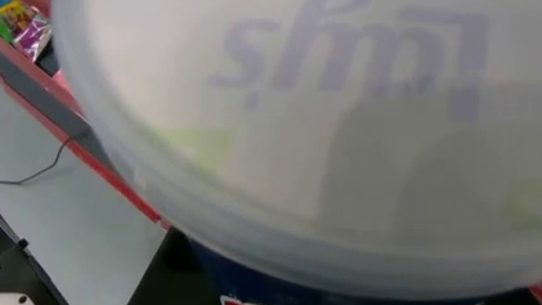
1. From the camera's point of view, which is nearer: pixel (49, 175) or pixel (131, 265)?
pixel (131, 265)
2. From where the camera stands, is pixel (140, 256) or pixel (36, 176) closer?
pixel (140, 256)
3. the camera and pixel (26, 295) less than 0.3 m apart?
no
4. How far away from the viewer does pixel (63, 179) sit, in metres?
1.41
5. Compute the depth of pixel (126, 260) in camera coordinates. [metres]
1.23
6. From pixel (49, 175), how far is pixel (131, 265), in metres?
0.47
